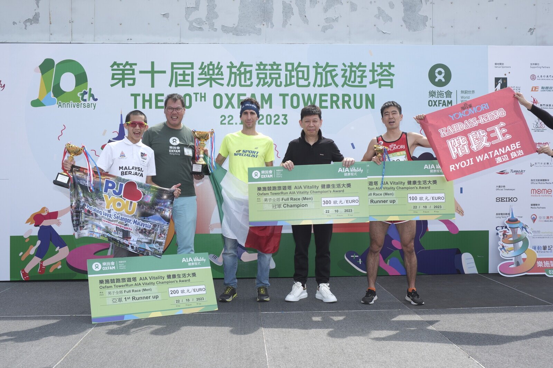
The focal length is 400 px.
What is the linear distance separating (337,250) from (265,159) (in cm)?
140

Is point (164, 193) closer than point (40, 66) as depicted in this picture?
Yes

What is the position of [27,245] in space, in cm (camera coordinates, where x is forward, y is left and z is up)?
(386, 237, -59)

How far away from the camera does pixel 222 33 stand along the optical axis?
156 inches

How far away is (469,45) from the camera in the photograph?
4.12 m

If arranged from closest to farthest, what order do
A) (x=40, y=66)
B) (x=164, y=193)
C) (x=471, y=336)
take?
(x=471, y=336) < (x=164, y=193) < (x=40, y=66)

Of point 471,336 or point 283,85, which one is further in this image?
point 283,85

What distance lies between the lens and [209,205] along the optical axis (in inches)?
156

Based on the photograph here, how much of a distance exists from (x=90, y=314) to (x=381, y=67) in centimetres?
335

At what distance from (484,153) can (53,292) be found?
144 inches

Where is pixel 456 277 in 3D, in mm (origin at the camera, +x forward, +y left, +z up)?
(3926, -1743, -913)

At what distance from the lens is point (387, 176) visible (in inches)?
118

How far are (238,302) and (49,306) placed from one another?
4.71 ft

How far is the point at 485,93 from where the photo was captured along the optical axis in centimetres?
412

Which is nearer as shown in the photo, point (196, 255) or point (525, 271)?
point (196, 255)

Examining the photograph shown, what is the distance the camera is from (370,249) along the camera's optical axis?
10.2 feet

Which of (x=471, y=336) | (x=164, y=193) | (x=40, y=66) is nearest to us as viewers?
(x=471, y=336)

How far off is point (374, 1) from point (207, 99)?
193 centimetres

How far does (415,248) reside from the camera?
407 cm

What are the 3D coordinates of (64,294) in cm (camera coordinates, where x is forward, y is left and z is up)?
(341, 179, -94)

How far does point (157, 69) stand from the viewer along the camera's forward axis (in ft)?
12.8

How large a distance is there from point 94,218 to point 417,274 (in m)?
3.05

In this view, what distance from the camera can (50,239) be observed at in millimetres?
3865
